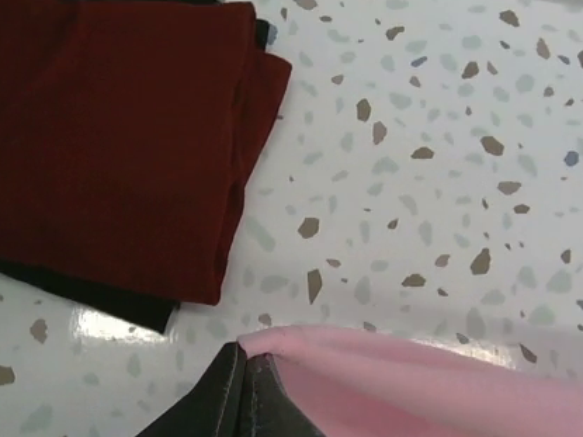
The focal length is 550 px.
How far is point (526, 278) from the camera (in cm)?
43.6
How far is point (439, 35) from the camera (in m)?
0.476
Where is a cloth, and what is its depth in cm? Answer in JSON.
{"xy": [92, 155], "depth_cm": 35.7}
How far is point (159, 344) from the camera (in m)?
0.397
